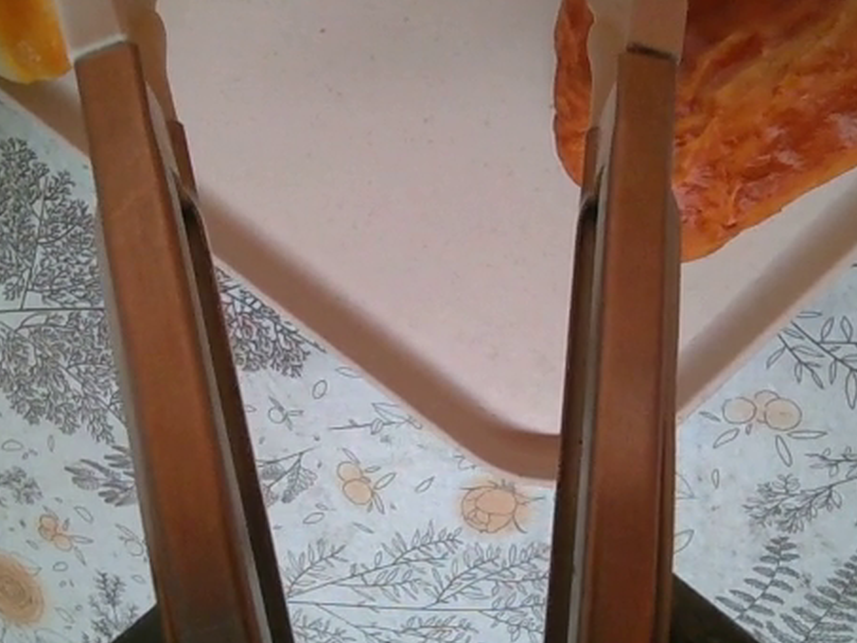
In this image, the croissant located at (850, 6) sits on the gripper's right.
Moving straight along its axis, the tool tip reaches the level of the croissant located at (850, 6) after 6.5 cm.
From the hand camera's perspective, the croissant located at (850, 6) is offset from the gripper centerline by 6.7 cm up.
